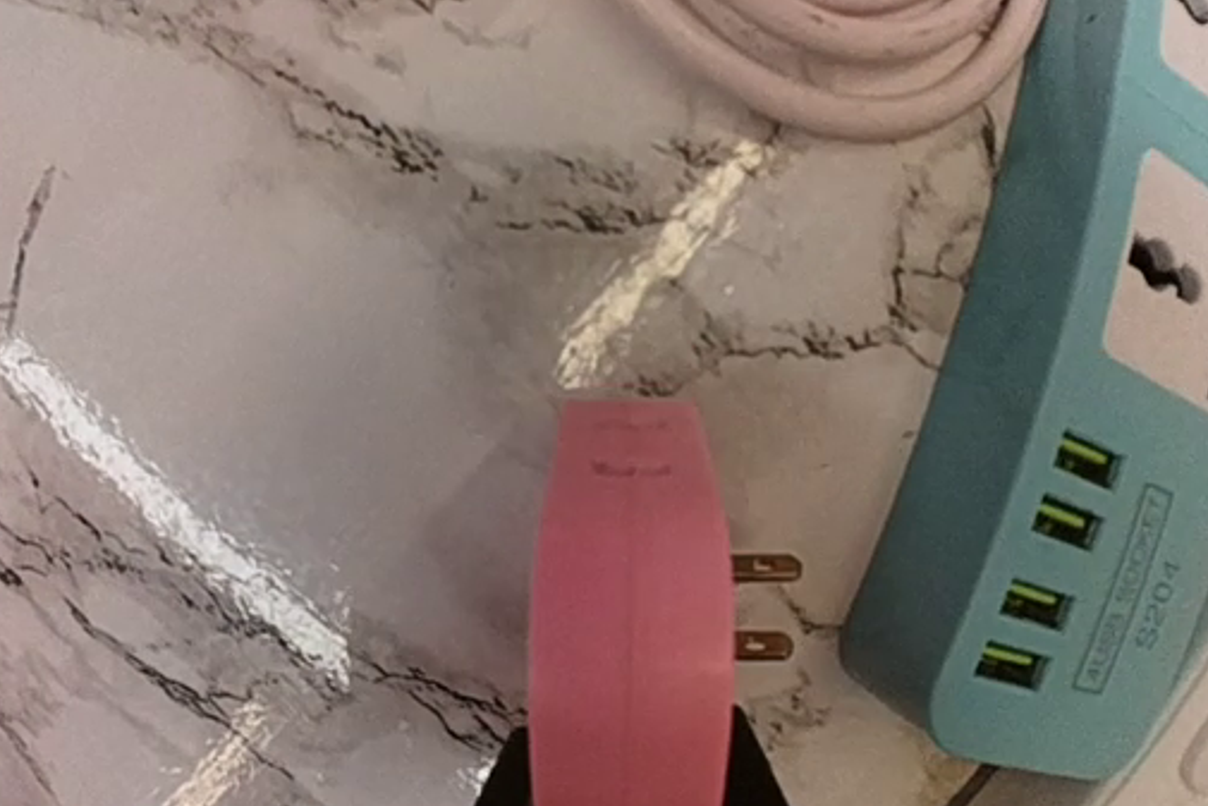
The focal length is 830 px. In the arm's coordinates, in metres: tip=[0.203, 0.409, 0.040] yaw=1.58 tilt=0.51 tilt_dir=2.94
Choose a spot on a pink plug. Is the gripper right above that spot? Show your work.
Pink plug: pixel (632, 642)
Spot straight below the gripper: (604, 760)
Gap right in the image ≈ -0.001 m
Gap up in the image ≈ 0.027 m
Image right, in the arm's axes = (cos(yaw), sin(yaw)) = (cos(1.58), sin(1.58)) = (-0.009, 1.000)
Image up, in the arm's axes = (-sin(yaw), cos(yaw)) = (-1.000, -0.009)
Move = gap right * image right + gap up * image up = -0.001 * (-0.009, 1.000) + 0.027 * (-1.000, -0.009) = (-0.027, -0.001) m
New position = tip + move = (0.203, 0.409) + (-0.027, -0.001) = (0.176, 0.408) m
Length of the move = sqrt((-0.027)^2 + (-0.001)^2) = 0.027 m
Lined up (within 0.02 m)? 0.027 >= 0.02, so no
